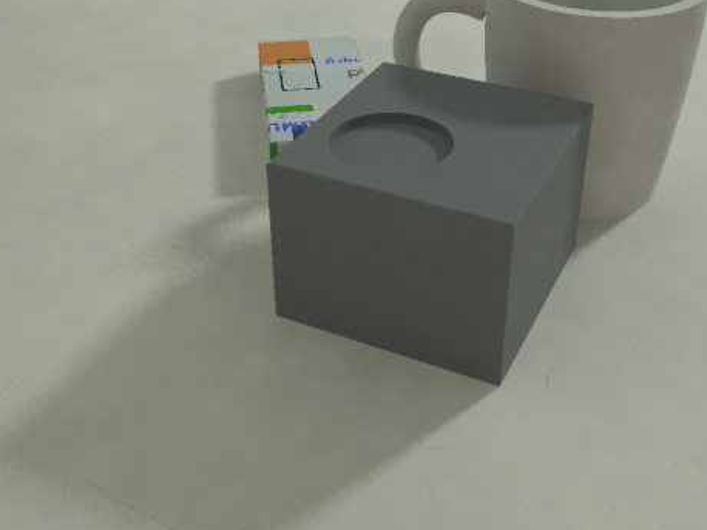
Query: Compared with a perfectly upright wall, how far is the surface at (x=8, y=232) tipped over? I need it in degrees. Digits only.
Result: 90
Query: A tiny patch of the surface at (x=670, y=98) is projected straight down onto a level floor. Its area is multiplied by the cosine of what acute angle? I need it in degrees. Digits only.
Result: 85
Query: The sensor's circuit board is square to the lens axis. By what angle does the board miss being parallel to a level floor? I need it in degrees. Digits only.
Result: 54
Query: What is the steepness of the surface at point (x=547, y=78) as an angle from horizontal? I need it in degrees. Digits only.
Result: 87
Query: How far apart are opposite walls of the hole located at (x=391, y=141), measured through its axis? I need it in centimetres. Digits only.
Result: 4
